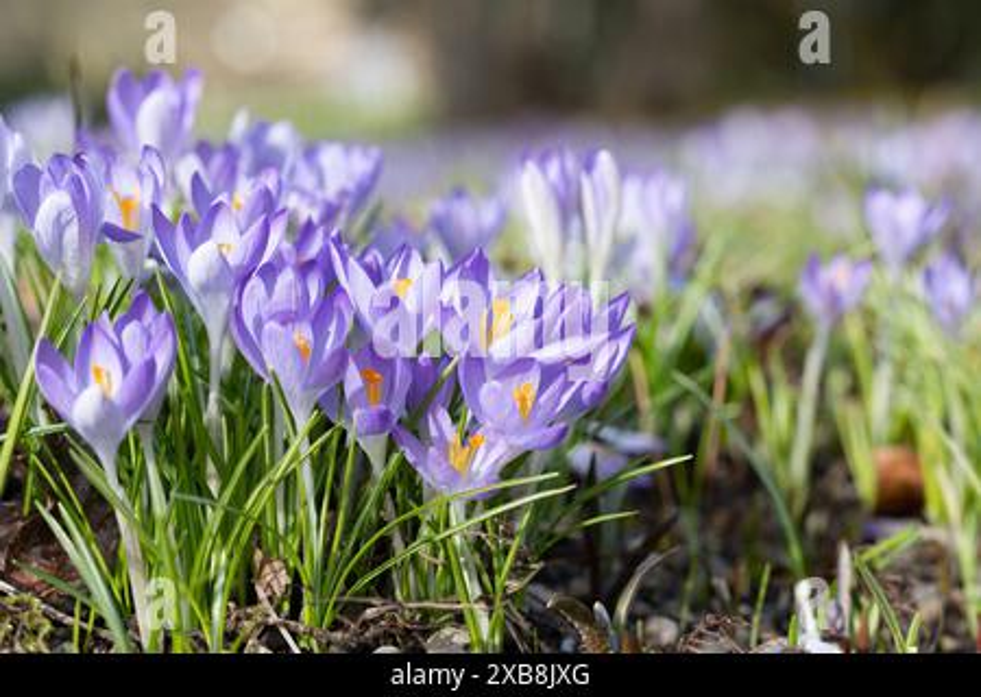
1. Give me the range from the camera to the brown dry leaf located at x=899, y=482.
80.7 centimeters
